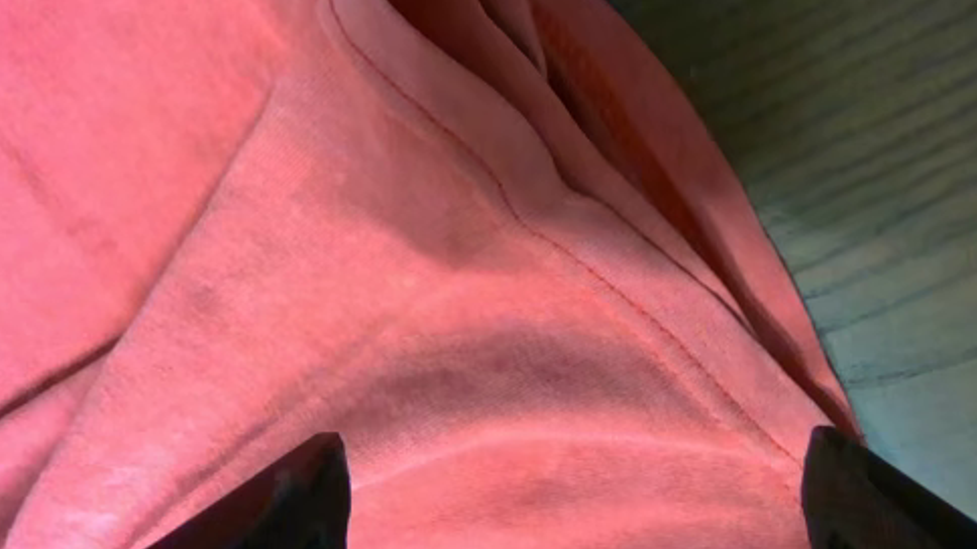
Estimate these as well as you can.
fingertip centering move for the red cloth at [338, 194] (inches; count right and up as positive) = [-2.0, +0.9]
fingers to the red cloth forward along the gripper's axis (inches) = 2.3
